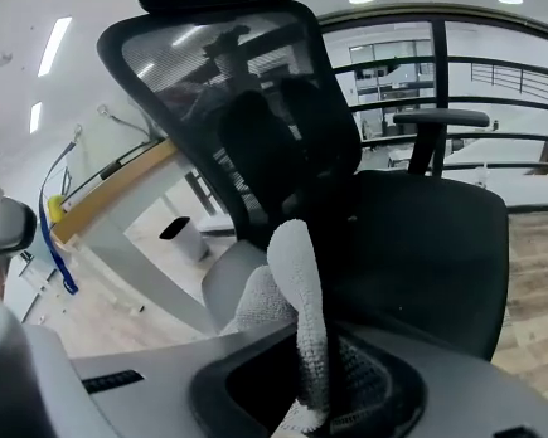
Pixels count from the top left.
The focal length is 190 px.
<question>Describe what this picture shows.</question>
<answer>A tilted wide-angle view of an office-like room shows a mesh-backed swivel-style chair with an armrest, a pale knitted-looking object in front of it, and horizontal railings beside a glazed area behind.</answer>
<question>For my depth test, please say which of the seat at [432, 234] and point [159, 320] is the farther object.</question>
<answer>Point [159, 320].</answer>
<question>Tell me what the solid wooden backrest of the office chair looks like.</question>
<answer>The office chair's backrest is not solid wood; it is dark, see-through mesh in a black frame.</answer>
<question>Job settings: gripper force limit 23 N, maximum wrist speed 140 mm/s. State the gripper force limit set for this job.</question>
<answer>The gripper force limit is 23 N.</answer>
<question>what is distance of the point at [295, 293] to the camera</question>
<answer>0.099 m.</answer>
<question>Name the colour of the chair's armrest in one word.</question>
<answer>Black</answer>
